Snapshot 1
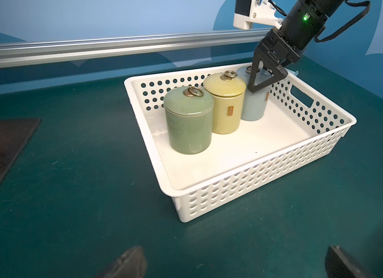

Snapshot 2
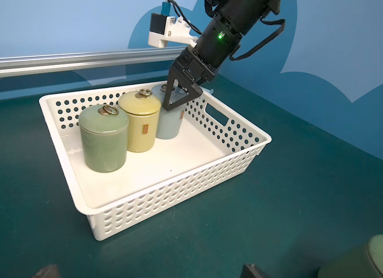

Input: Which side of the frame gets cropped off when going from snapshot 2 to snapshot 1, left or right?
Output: right
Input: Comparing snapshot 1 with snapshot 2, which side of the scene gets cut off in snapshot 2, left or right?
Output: left
